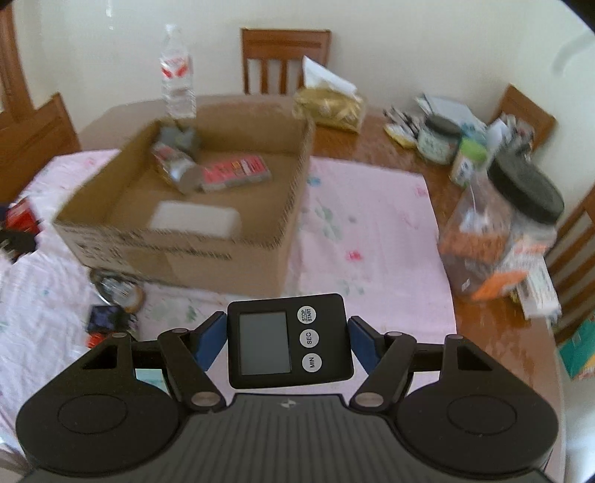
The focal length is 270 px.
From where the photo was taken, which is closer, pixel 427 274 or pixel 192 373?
pixel 192 373

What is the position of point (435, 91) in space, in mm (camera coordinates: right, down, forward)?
(710, -789, 1028)

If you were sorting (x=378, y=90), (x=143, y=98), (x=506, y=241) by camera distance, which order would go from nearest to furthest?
(x=506, y=241) < (x=378, y=90) < (x=143, y=98)

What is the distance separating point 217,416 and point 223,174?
1.073 feet

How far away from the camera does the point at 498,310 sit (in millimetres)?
249

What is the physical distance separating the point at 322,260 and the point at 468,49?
1.350 meters

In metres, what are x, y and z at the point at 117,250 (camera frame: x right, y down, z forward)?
(-0.161, -0.003, 0.225)

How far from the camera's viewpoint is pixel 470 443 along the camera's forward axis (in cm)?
3.5

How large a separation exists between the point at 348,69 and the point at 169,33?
3.067ft

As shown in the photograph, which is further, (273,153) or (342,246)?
(273,153)

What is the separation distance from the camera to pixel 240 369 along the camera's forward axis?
4.84 inches

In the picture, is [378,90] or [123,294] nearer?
[123,294]

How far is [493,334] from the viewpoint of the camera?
0.756 feet

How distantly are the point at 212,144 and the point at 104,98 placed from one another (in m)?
1.478

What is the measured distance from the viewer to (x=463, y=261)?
254 millimetres

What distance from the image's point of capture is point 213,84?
115.0 cm

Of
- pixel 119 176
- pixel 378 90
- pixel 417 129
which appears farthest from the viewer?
pixel 378 90

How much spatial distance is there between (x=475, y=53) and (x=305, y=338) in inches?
58.23

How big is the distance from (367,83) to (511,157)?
1132 millimetres

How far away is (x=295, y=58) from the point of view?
974 millimetres

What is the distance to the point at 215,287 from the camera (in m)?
0.244

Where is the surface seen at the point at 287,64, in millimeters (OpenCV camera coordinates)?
(-3, -838, 1012)

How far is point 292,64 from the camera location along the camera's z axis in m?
1.011
